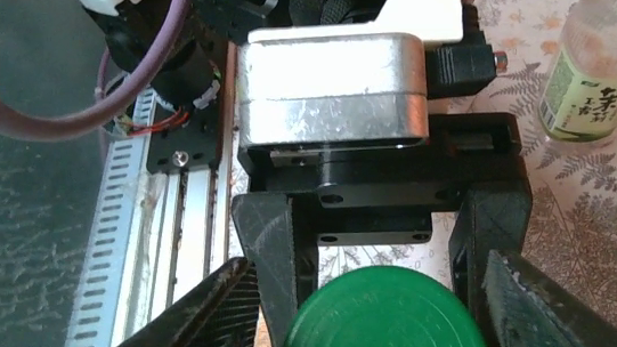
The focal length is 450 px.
Moving the green cap at 382,330 horizontally to reach the pale green label: right or left?

right

In the image, to move the green cap at 382,330 to the pale green label, is the direction down or up?

up

Answer farther or closer: relative to the camera, which way must the pale green label move to reach the green cap at 382,330?

closer

